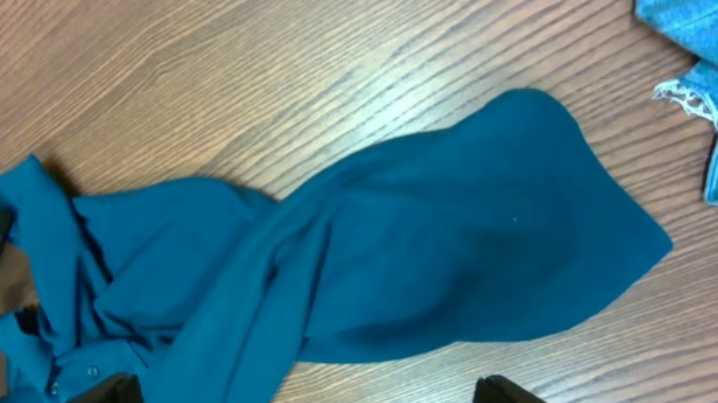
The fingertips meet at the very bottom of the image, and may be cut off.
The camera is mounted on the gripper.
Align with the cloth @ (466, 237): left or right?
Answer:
right
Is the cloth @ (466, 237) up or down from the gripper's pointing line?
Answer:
down
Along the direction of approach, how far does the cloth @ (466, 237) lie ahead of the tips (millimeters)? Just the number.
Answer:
222
